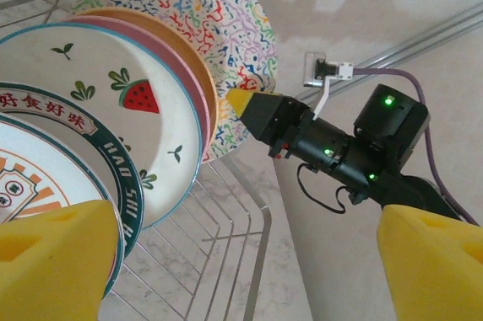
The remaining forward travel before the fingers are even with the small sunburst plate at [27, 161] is 0.10 meters.
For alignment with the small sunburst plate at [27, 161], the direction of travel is left.
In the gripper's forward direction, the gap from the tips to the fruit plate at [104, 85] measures 0.19 meters.
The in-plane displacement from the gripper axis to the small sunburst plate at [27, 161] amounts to 0.14 meters to the left and 0.05 meters down.
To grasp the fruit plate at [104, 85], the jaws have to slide left.
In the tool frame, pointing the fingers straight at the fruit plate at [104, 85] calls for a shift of 0.13 meters to the left and 0.04 meters down.
